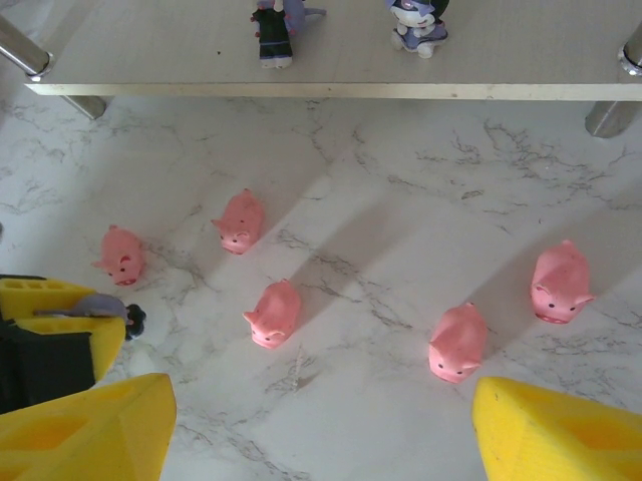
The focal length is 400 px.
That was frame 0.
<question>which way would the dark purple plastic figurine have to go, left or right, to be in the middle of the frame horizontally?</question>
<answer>left</answer>
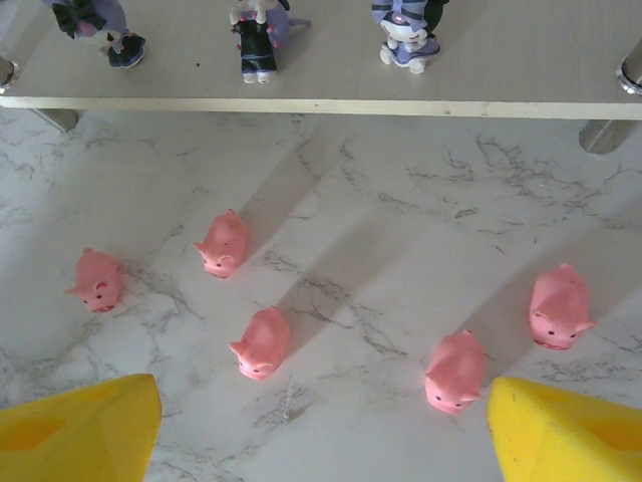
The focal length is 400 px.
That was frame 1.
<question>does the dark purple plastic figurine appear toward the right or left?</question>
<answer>left</answer>
